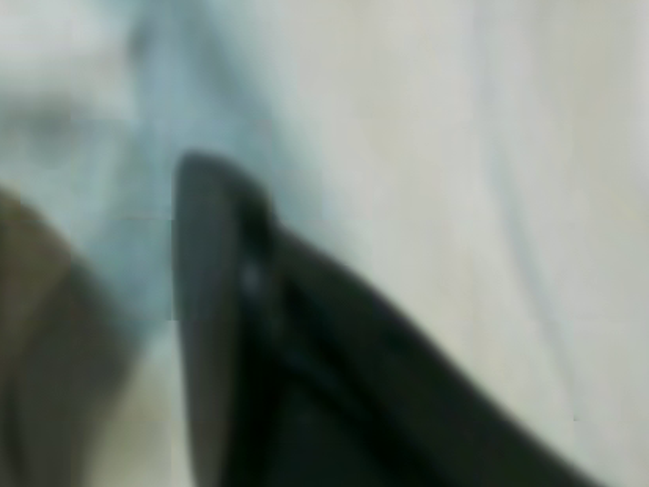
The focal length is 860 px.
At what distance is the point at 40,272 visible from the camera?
4.41 inches

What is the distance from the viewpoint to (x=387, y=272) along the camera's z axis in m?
0.13

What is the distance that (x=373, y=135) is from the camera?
0.425 feet

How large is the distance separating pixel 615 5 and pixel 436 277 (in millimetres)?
47

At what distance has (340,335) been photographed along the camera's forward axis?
0.08 metres

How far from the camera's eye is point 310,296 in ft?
0.29

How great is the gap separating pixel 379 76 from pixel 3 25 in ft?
0.17

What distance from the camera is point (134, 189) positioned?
0.12 metres

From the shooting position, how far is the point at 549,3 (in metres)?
0.14

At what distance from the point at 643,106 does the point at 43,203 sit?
0.09 m

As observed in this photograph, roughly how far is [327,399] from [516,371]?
67mm

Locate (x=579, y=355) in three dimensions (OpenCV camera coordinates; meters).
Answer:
(0.036, 0.017, 0.146)

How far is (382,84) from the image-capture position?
130 millimetres

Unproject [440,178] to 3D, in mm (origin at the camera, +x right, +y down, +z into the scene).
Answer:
(15, -9, 135)

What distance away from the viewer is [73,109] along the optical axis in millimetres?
114

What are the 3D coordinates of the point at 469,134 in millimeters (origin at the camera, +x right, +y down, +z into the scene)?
(19, -16, 136)

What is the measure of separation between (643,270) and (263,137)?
0.06m
